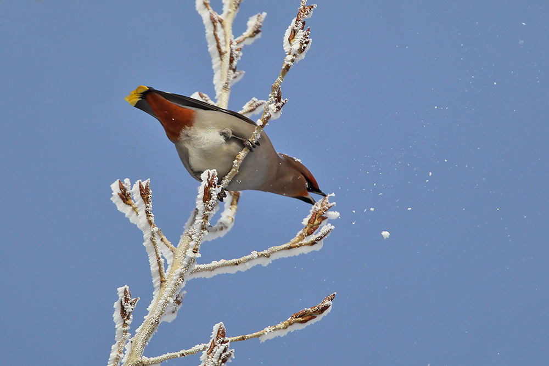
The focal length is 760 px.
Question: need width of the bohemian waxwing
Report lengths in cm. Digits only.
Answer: 6.3

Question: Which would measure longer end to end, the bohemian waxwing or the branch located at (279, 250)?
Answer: bohemian waxwing

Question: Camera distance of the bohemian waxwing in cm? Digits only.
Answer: 62.1

